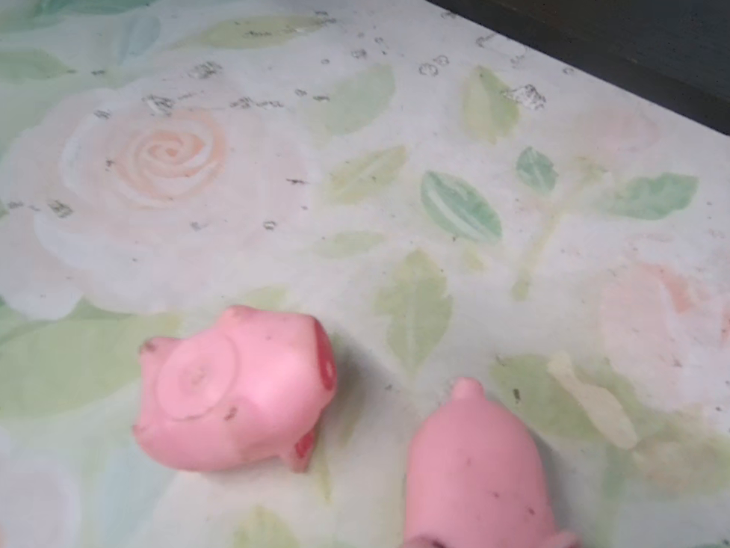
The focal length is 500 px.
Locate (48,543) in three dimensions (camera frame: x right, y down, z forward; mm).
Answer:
(-71, 57, 118)

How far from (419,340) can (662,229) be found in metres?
0.087

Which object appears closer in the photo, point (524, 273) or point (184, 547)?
point (184, 547)

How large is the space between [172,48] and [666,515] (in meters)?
0.238

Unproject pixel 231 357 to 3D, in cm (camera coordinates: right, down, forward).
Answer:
(-2.7, 1.7, 10.8)

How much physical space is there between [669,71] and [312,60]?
14.0 centimetres

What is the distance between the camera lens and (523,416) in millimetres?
123

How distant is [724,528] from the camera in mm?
103

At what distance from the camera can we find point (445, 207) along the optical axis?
166mm

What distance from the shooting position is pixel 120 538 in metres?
0.117

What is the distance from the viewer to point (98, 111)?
20.8 cm

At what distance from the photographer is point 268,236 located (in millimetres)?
165

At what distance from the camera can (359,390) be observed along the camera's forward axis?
0.132 meters

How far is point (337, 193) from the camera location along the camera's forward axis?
0.570 ft

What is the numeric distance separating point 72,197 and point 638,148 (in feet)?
0.642

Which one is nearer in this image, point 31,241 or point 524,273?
point 524,273

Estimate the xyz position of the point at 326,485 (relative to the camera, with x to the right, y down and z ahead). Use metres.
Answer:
(-0.009, 0.047, 0.118)

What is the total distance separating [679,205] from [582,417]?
82 millimetres

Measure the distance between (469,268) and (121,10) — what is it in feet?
0.663

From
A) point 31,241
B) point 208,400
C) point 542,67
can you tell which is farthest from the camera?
point 542,67

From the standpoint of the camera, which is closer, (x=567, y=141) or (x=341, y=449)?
(x=341, y=449)

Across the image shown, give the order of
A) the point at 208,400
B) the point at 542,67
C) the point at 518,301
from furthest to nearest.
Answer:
the point at 542,67 > the point at 518,301 > the point at 208,400

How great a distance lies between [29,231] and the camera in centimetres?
17.5
